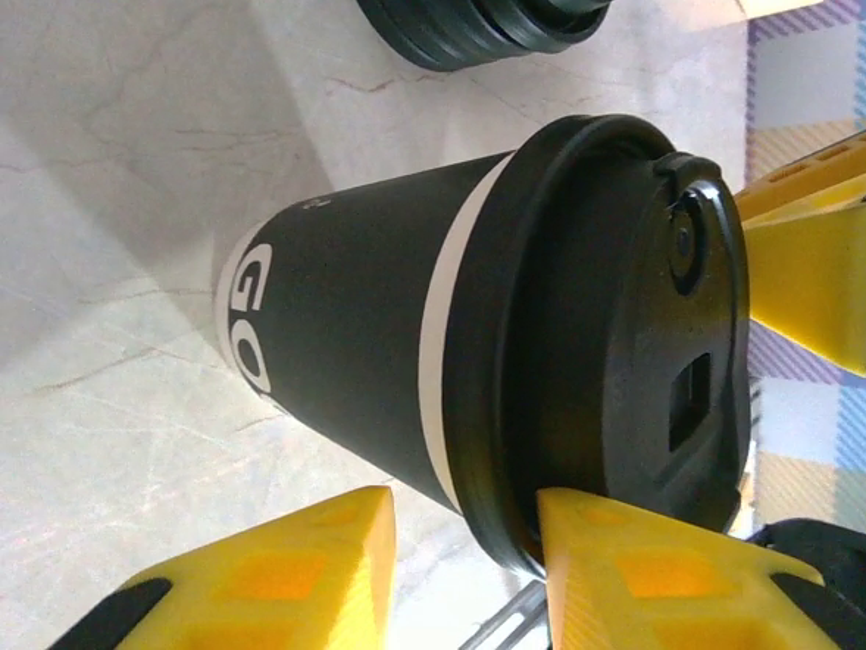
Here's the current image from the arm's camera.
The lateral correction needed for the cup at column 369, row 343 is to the left.
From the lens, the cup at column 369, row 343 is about 10.0cm away.
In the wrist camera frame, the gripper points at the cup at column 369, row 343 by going up.
